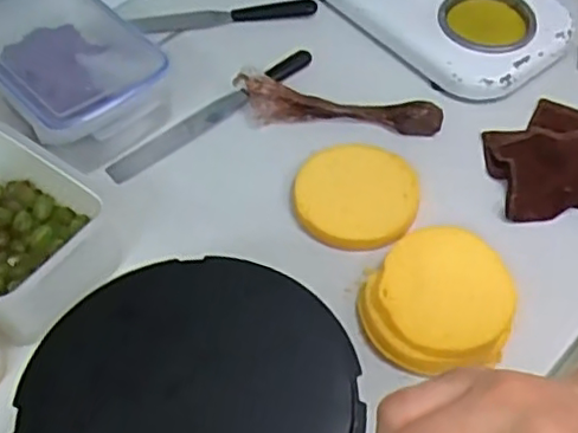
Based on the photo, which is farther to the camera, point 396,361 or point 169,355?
point 396,361

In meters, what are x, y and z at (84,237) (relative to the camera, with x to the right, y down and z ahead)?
(-0.207, 0.021, 0.752)

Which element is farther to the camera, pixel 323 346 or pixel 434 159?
pixel 434 159

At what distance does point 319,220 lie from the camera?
80.2cm

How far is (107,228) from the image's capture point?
0.772m

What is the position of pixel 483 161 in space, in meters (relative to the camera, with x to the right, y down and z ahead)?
(0.237, -0.067, 0.876)

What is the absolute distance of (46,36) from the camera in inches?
35.75

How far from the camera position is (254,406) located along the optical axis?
1.888 feet

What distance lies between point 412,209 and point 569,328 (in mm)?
208

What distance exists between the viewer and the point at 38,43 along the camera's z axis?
35.69 inches

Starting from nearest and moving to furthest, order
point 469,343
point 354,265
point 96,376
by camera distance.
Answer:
point 96,376 → point 469,343 → point 354,265

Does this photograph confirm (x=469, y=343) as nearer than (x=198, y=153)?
Yes

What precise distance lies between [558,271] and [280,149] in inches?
14.27

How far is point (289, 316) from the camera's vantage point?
0.620 metres

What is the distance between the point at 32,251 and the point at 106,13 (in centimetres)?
31.3

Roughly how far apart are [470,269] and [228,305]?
0.276m

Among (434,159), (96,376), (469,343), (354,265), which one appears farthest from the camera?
(434,159)

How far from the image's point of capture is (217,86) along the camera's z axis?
93.3 centimetres

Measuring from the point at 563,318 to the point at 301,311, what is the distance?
310 millimetres

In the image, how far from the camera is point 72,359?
0.592 m

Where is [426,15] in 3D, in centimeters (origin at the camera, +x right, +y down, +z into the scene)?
(18.2, -26.6, 95.5)

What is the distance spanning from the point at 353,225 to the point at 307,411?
0.279 meters

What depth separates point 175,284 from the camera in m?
0.638
